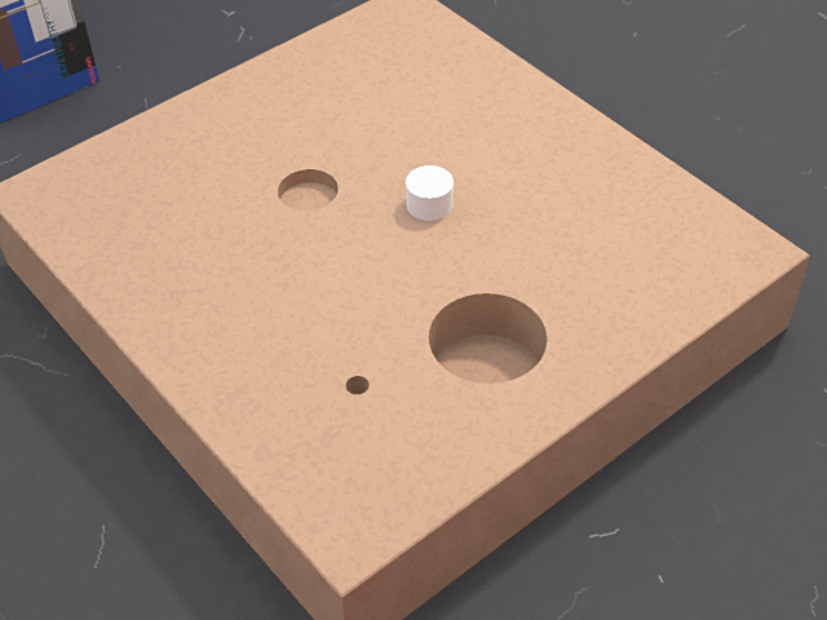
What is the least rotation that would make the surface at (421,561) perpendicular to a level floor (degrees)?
roughly 0 deg
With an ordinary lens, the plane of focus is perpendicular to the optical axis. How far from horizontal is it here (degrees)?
roughly 42 deg
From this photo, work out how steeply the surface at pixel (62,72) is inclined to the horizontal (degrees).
roughly 90 deg
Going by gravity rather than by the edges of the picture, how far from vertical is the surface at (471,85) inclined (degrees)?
roughly 90 deg
